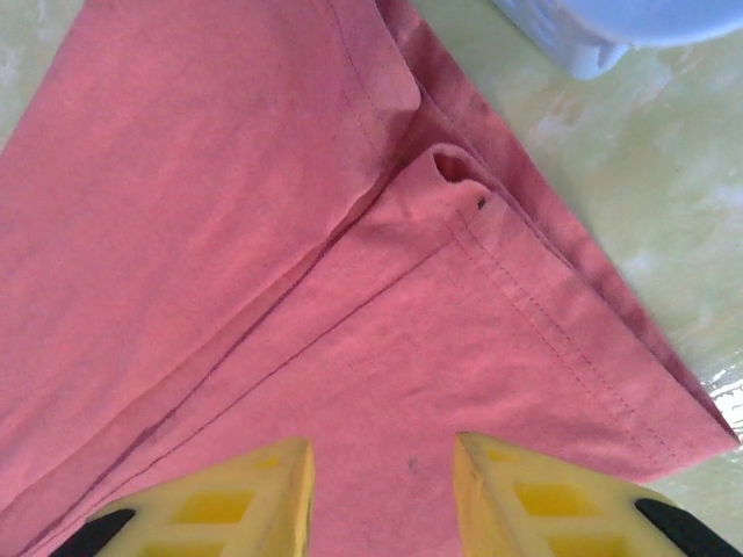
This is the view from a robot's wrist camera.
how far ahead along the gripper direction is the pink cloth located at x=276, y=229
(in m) 0.098 metres
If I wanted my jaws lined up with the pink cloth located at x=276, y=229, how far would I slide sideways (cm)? left 4.0 centimetres
